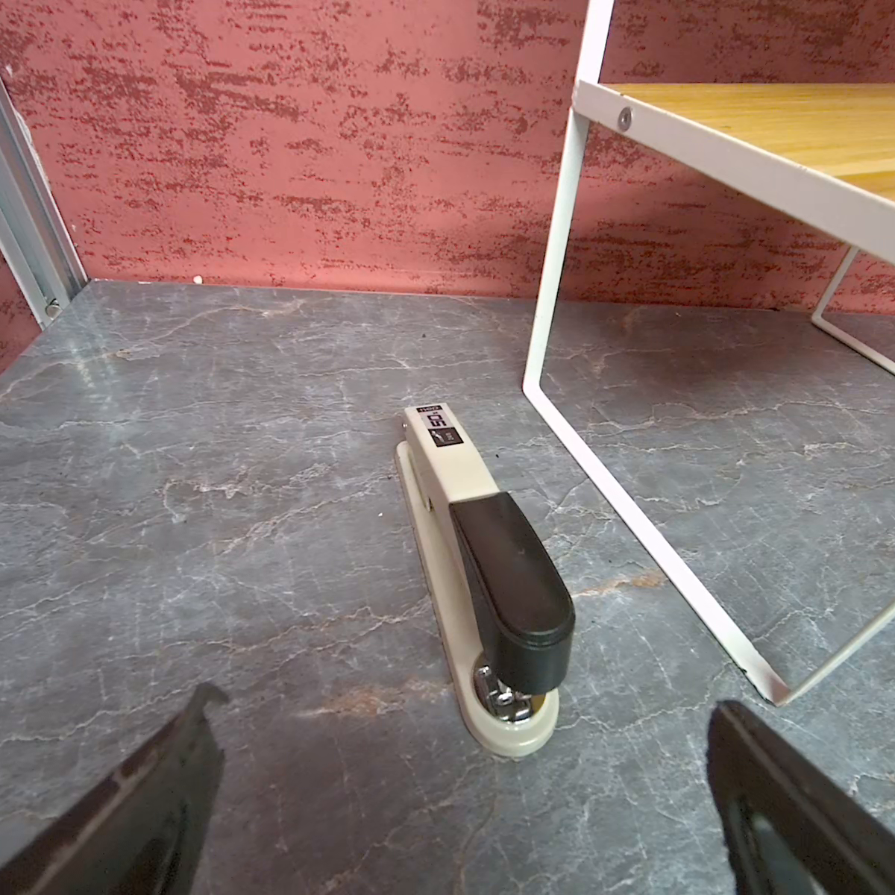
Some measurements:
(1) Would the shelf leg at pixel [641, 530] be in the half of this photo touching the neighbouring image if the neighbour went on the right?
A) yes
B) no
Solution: A
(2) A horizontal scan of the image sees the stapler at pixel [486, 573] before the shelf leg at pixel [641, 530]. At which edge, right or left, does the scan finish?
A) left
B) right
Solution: B
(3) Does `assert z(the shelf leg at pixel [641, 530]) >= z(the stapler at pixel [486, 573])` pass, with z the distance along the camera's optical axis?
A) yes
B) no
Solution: A
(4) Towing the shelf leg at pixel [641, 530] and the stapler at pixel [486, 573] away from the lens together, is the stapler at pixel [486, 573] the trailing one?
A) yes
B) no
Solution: A
